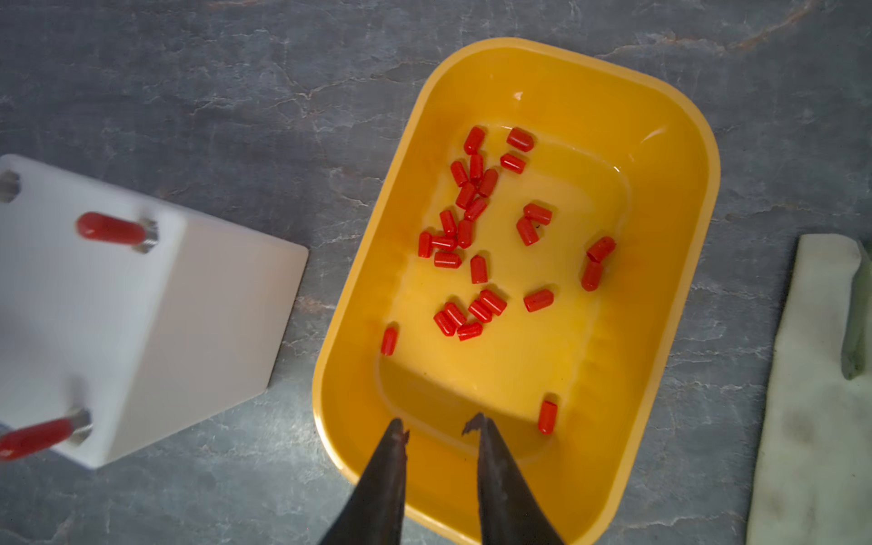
- How far does the hand need to go straight ahead to be even with the yellow tray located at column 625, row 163?
- 15.7 cm
- Should the end effector go left or right so it's aligned with the yellow tray?
- Right
- To line the tool tip up with the yellow tray, do you move up or down in the image?
- Up
